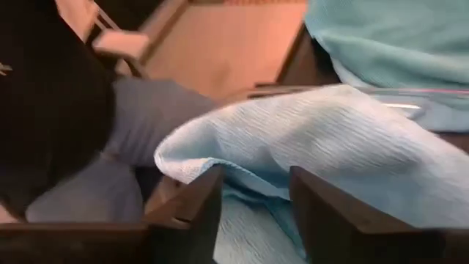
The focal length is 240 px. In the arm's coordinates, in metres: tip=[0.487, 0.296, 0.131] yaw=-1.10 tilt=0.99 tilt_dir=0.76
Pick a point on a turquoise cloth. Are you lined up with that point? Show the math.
Turquoise cloth: at (322, 139)
Spot straight below the gripper: (276, 193)
Offset right in the picture ≈ 0.030 m
Offset up in the picture ≈ 0.019 m
Picture right, in the arm's axes = (cos(yaw), sin(yaw)) = (cos(-1.10), sin(-1.10)) = (0.454, -0.891)
Picture up, in the arm's axes = (-sin(yaw), cos(yaw)) = (0.891, 0.454)
Move = offset right × picture right + offset up × picture up = 0.030 × (0.454, -0.891) + 0.019 × (0.891, 0.454) = (0.031, -0.018) m
Target = tip + move = (0.487, 0.296) + (0.031, -0.018) = (0.518, 0.278) m
Distance to move = √(0.031² + (-0.018)²) = 0.036 m
Lined up (within 0.02 m)? 0.036 ≥ 0.02, so no
